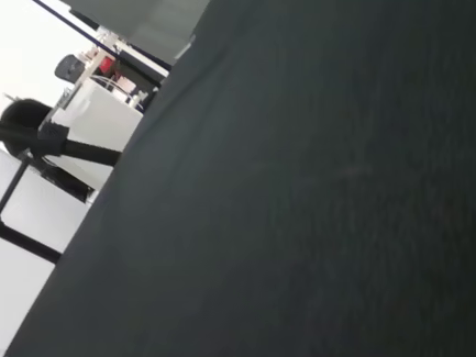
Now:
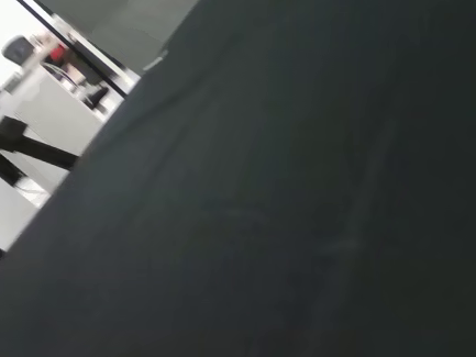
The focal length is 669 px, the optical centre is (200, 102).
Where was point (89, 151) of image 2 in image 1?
[130, 145]
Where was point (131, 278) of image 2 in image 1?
[166, 253]
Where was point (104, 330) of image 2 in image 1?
[145, 306]
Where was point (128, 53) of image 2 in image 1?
[166, 49]
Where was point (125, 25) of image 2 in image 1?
[164, 25]
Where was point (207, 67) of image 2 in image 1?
[229, 43]
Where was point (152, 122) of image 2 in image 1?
[183, 105]
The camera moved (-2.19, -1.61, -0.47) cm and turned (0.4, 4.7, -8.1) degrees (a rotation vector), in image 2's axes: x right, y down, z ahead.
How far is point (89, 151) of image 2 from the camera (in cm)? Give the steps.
In image 1: (130, 145)
Lens distortion: small
With the camera's turn undone = (130, 145) rotated by (-0.4, -4.7, 8.1) degrees = (68, 136)
Parallax in x = 68 − 89 = -21 px
Pixels from centre = 68 − 200 = -132 px
Depth = (focal length × move right − pixels from centre × move ahead) / parallax = (669 × (-2.19) − (-132) × (-0.47)) / (-21) = (-1465.11 − 62.04) / (-21) = -1527.15 / (-21) = 72.7 cm
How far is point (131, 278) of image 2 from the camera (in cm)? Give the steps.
In image 1: (166, 253)
Lens distortion: small
With the camera's turn undone = (166, 253) rotated by (-0.4, -4.7, 8.1) degrees = (89, 249)
Parallax in x = 89 − 131 = -42 px
Pixels from centre = 89 − 200 = -111 px
Depth = (focal length × move right − pixels from centre × move ahead) / parallax = (669 × (-2.19) − (-111) × (-0.47)) / (-42) = (-1465.11 − 52.17) / (-42) = -1517.28 / (-42) = 36.1 cm
